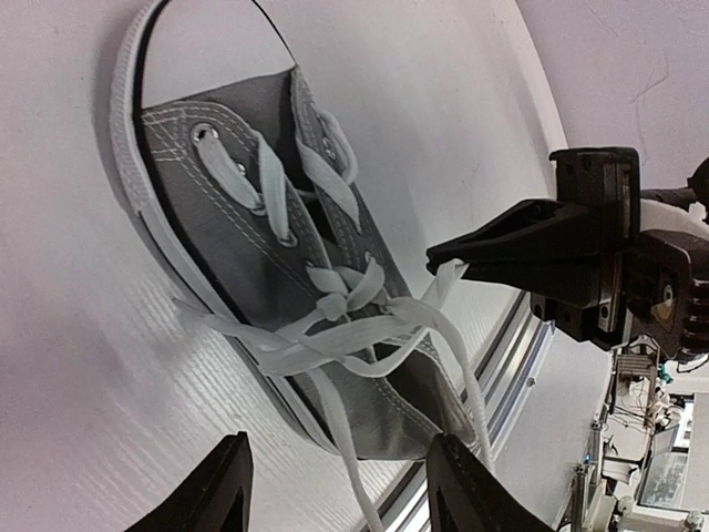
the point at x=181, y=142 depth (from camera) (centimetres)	12.0
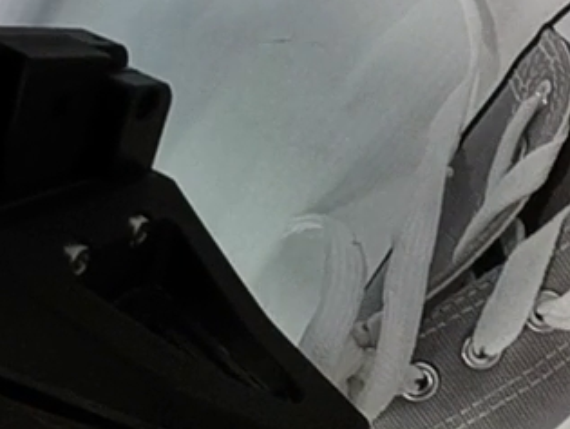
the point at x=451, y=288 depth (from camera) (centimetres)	14.0
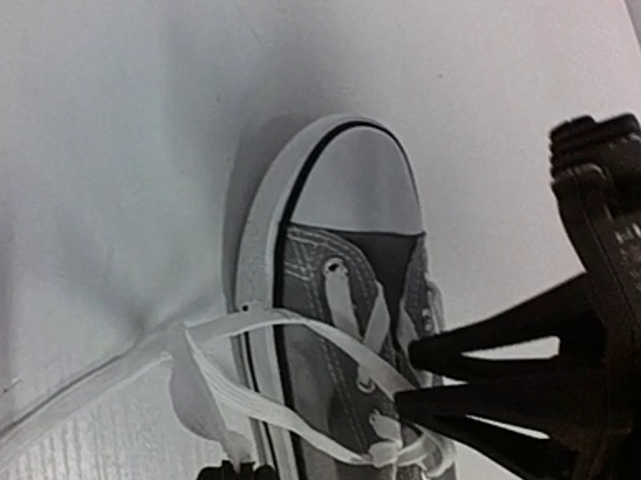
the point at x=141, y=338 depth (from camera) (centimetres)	21.3
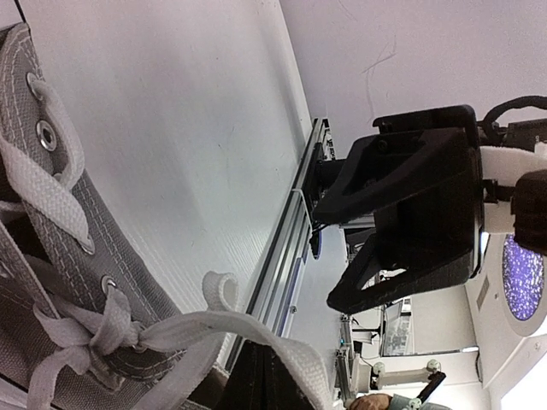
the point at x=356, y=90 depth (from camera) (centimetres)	61.3
